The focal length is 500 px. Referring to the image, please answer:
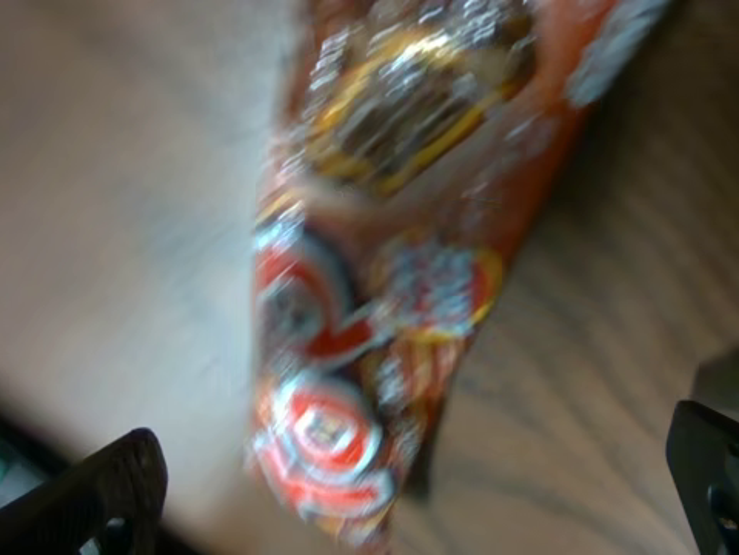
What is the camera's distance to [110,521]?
0.075m

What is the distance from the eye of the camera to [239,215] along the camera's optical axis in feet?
0.389

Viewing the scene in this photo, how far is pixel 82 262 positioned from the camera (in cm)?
15.7

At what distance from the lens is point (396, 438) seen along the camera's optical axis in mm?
115

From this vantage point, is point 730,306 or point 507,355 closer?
point 730,306

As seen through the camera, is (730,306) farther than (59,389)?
No

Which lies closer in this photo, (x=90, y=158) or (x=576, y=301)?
(x=576, y=301)

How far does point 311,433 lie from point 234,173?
0.203ft

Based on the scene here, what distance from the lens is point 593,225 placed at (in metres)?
0.084

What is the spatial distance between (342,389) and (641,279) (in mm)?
63

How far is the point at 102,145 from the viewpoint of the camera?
0.125 m

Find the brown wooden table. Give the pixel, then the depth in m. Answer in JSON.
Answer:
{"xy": [725, 216], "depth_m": 0.075}

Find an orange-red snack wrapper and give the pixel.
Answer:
(404, 264)

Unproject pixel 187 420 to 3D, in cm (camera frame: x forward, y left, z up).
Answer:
(18.4, 6.5, -5.1)

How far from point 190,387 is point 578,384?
0.126 metres

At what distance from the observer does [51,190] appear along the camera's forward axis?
14.4cm

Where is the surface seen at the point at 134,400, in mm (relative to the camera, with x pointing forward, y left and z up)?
(193, 88, -46)

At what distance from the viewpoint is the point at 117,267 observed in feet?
0.495

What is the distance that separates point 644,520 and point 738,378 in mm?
49
